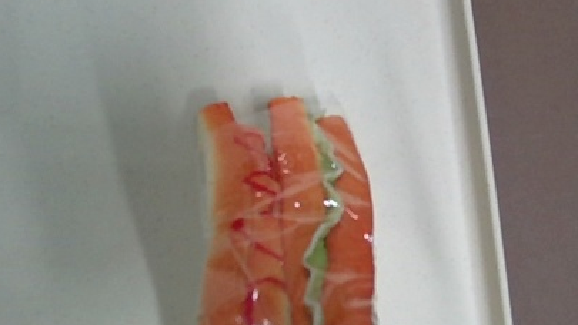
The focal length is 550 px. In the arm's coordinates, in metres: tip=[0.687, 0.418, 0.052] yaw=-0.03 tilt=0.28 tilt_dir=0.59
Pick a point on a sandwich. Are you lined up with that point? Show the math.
Sandwich: at (284, 241)
Going straight down, the gripper lands at: (298, 302)
Error right in the picture ≈ -0.006 m
Error up in the picture ≈ 0.022 m
Picture right, in the arm's axes = (cos(yaw), sin(yaw)) = (cos(-0.03), sin(-0.03)) = (1.000, -0.030)
Picture up, in the arm's axes = (-sin(yaw), cos(yaw)) = (0.030, 1.000)
Move = error right * picture right + error up * picture up = -0.006 * (1.000, -0.030) + 0.022 * (0.030, 1.000) = (-0.005, 0.022) m
New position = tip + move = (0.687, 0.418) + (-0.005, 0.022) = (0.682, 0.440) m
Distance to move = sqrt((-0.005)^2 + 0.022^2) = 0.023 m
Lined up (within 0.02 m)? 0.023 >= 0.02, so no
